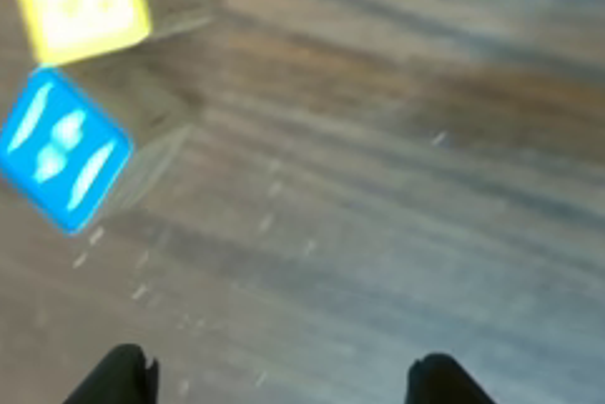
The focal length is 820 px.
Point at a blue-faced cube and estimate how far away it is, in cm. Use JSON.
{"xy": [94, 134], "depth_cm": 18.4}
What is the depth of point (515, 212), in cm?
18.0
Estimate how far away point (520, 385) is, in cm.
18.9
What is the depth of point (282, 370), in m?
0.21
